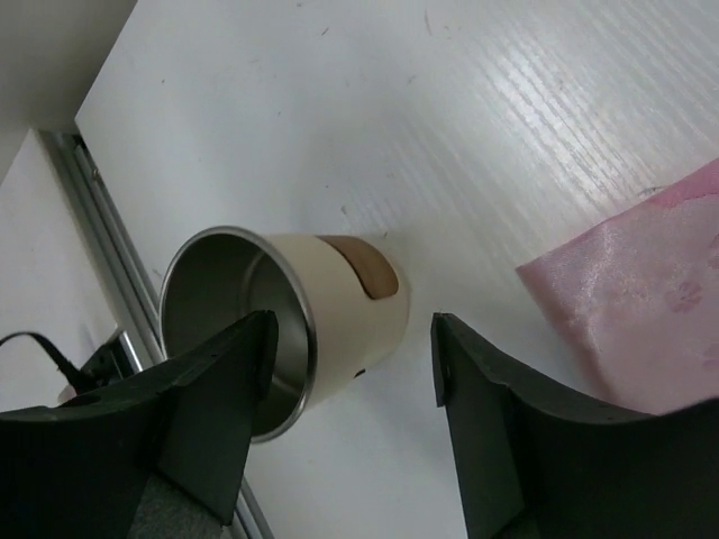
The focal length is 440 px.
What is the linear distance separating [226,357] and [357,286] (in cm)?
7.0

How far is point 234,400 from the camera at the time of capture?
115 mm

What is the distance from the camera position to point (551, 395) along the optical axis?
0.262 ft

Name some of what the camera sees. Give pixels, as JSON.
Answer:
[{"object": "cup", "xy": [302, 320]}]

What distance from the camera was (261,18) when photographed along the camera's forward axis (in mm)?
243

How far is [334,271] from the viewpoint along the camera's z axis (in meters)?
0.161

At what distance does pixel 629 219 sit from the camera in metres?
0.147

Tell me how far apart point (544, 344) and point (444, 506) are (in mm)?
94

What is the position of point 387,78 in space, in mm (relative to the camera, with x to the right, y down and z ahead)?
(8, -88, 206)

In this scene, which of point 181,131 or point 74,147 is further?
point 74,147

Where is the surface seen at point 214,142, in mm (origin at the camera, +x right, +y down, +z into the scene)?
(-95, -76, 269)

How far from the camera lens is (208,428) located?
97 mm

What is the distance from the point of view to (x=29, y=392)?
40.9 centimetres

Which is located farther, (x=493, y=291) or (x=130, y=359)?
(x=130, y=359)

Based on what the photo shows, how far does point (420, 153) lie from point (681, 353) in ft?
0.414

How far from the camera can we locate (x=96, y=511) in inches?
2.44

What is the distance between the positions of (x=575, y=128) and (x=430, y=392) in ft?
0.422

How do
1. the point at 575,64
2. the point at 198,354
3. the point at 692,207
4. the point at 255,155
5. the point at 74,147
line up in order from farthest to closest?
the point at 74,147 → the point at 255,155 → the point at 575,64 → the point at 692,207 → the point at 198,354
